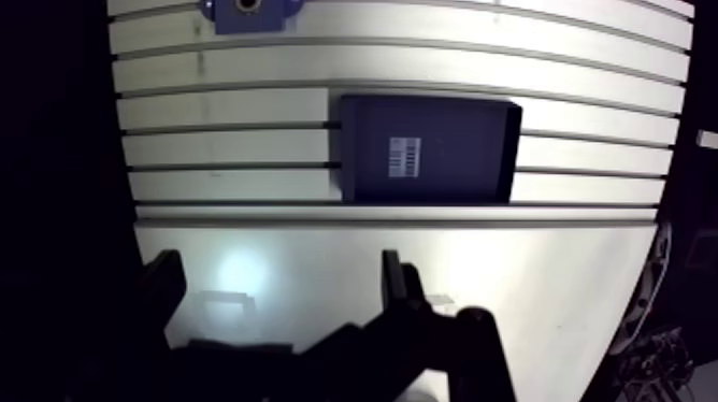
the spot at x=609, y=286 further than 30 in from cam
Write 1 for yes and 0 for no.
0
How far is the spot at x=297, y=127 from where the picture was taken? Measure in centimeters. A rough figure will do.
Approximately 48 cm
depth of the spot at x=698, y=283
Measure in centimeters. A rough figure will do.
Approximately 183 cm
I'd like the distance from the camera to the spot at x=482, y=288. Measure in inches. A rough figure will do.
Approximately 23 in
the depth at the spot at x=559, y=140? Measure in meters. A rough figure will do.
Approximately 0.49 m
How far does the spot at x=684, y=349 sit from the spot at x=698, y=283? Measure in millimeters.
Approximately 415 mm
